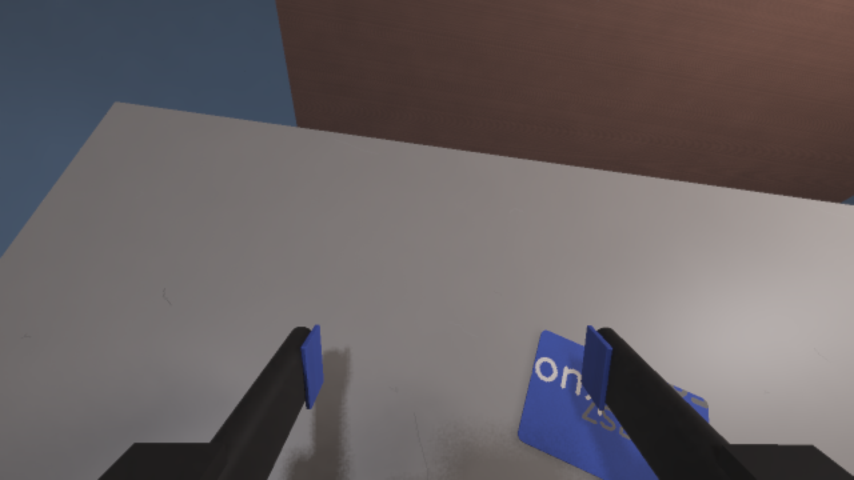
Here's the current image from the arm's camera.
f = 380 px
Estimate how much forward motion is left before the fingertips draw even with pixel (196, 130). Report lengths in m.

Roughly 0.105 m.

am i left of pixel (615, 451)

Yes.

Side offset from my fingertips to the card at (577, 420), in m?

Right: 0.058 m.

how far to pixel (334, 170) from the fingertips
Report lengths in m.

Roughly 0.135 m.

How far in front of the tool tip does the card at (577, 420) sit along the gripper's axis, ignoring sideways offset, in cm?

Roughly 1.7 cm.

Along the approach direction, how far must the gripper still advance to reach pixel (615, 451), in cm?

Roughly 1.0 cm.

